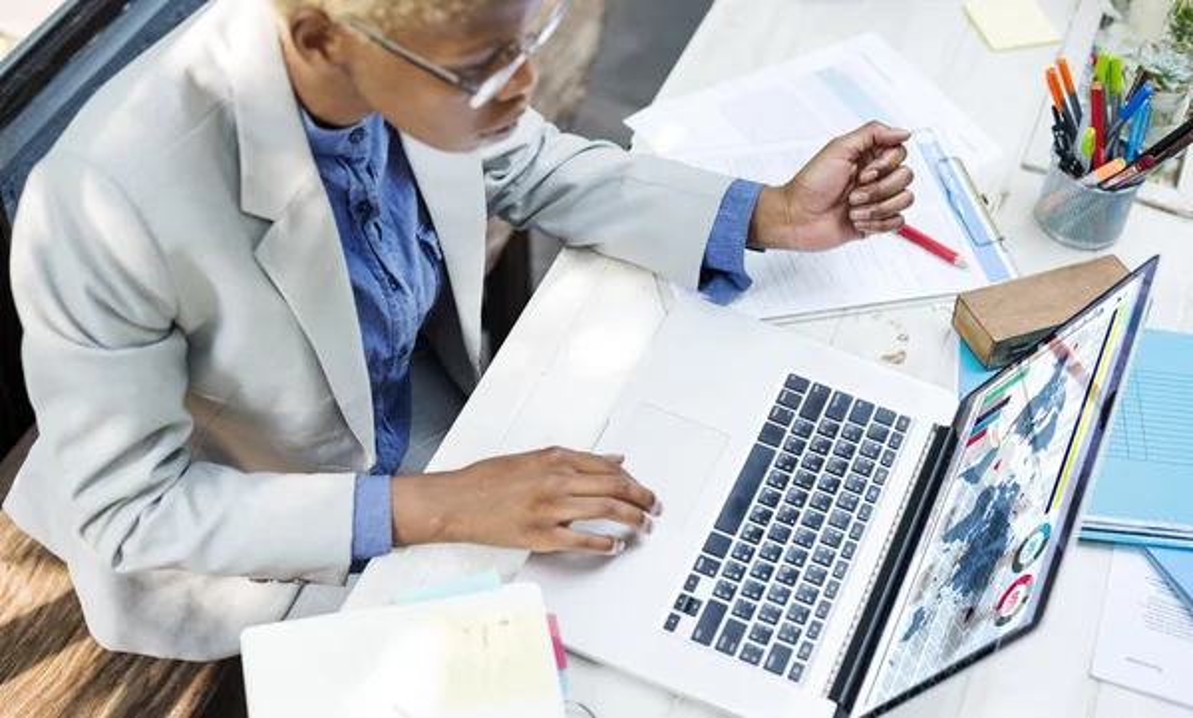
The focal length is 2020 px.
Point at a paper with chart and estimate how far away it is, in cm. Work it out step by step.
Position in the image: (814, 106)
Opposite edges: (627, 122), (973, 122)
Span in pixels = 973 − 627 = 346 px
Real span ≈ 30.3 cm
Depth = focal length × real span ÷ span in pixels = 2020 × 30.3 ÷ 346 = 176.9 cm
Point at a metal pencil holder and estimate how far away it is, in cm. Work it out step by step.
Position in the image: (1082, 211)
Opposite edges: (1038, 201), (1126, 221)
Span in pixels = √((1126 − 1038)² + (221 − 201)²) = 90 px
Real span ≈ 7.4 cm
Depth = focal length × real span ÷ span in pixels = 2020 × 7.4 ÷ 90 = 166.1 cm
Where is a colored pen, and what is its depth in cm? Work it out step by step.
Position in the image: (1098, 124)
Opposite edges: (1096, 80), (1100, 166)
Span in pixels = √((1100 − 1096)² + (166 − 80)²) = 86 px
Real span ≈ 6.9 cm
Depth = focal length × real span ÷ span in pixels = 2020 × 6.9 ÷ 86 = 162.1 cm
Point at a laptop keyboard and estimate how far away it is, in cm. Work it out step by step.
Position in the image: (788, 530)
Opposite edges: (728, 653), (852, 398)
Span in pixels = √((852 − 728)² + (653 − 398)²) = 284 px
Real span ≈ 20.7 cm
Depth = focal length × real span ÷ span in pixels = 2020 × 20.7 ÷ 284 = 147.2 cm
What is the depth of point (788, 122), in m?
1.75
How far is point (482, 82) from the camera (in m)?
1.32
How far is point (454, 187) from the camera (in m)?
1.61
